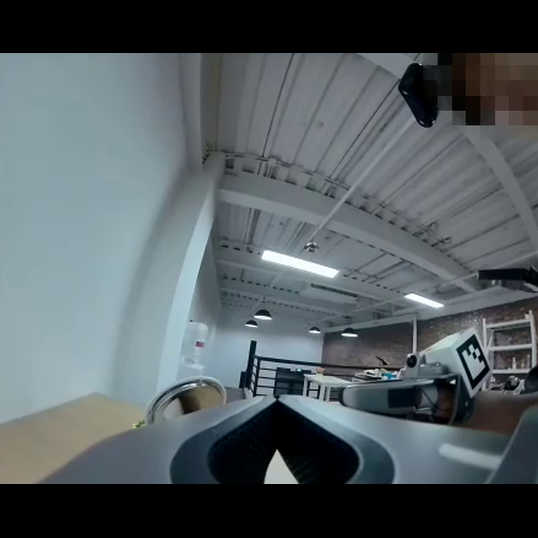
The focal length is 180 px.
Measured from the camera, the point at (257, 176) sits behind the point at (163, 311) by 3.0 ft.
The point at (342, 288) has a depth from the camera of 12.9 ft.
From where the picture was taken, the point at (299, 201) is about 6.7 ft away.
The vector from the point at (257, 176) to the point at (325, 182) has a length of 2.6 ft.
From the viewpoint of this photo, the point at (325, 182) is 6.7 ft away.
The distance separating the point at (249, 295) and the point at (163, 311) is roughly 10.9 ft.
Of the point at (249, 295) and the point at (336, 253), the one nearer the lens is the point at (336, 253).
